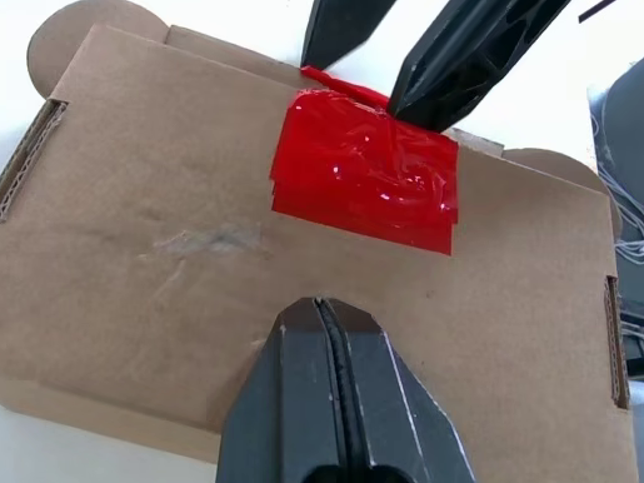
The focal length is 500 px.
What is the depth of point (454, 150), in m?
0.134
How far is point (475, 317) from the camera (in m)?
0.114
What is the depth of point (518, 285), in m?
0.121
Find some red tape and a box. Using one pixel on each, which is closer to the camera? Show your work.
Red tape: at (359, 170), depth ≈ 12.1 cm
Box: at (109, 298), depth ≈ 9.7 cm
Depths: 9.7 < 12.1
Closer: box
